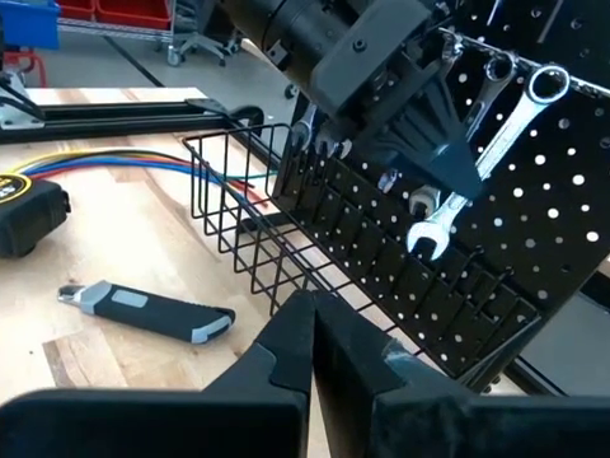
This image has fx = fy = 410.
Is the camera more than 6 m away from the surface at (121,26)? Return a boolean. false
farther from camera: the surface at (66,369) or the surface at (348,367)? surface at (66,369)
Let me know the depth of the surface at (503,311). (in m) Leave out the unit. 0.312
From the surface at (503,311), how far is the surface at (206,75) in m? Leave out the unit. 3.507
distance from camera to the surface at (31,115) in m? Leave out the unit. 0.512
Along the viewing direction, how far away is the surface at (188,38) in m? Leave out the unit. 3.428
